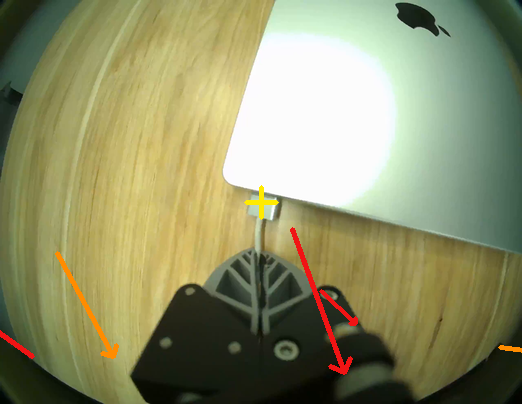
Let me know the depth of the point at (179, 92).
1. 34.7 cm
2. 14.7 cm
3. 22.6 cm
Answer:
2.
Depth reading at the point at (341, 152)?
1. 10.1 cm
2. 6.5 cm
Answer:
1.
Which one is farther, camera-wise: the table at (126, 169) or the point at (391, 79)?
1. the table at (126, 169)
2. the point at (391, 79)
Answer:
1.
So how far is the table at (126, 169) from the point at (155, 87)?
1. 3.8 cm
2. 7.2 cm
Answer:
2.
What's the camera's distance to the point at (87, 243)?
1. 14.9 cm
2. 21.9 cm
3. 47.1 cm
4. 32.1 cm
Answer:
1.
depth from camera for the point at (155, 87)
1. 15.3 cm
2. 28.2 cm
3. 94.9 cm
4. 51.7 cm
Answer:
1.
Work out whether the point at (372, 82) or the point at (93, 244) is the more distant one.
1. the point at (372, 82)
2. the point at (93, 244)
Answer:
2.
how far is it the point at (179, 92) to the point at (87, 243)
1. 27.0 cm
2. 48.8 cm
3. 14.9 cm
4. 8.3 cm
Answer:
3.
